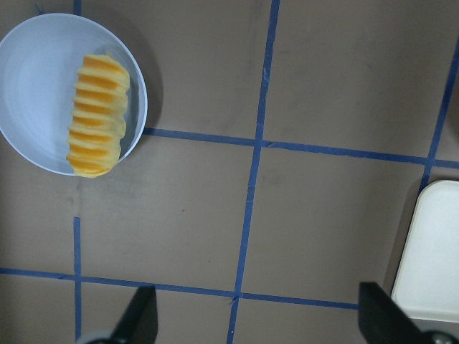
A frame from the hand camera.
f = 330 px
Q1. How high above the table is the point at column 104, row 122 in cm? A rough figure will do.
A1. 5

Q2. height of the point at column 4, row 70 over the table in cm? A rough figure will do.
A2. 2

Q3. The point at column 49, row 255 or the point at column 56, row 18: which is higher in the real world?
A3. point at column 56, row 18

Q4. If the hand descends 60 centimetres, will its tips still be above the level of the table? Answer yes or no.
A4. No

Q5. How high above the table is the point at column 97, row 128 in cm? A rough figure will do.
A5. 5

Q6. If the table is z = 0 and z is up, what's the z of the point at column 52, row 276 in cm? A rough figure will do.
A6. 0

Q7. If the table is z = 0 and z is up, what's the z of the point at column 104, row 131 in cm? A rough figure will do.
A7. 5

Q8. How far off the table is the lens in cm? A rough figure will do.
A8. 45

